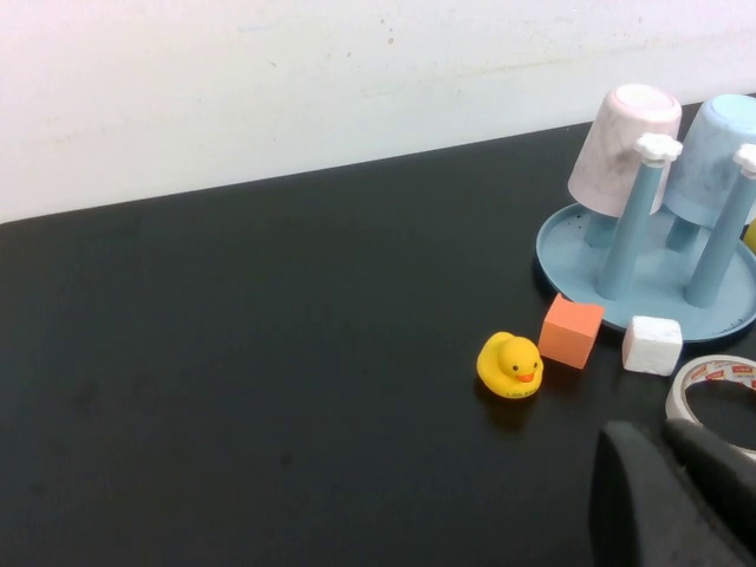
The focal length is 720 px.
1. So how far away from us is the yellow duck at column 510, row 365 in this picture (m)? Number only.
0.508
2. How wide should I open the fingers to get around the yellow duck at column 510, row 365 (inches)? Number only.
1.8
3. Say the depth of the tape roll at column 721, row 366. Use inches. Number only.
21.7
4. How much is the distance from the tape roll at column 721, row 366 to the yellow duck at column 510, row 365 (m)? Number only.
0.172
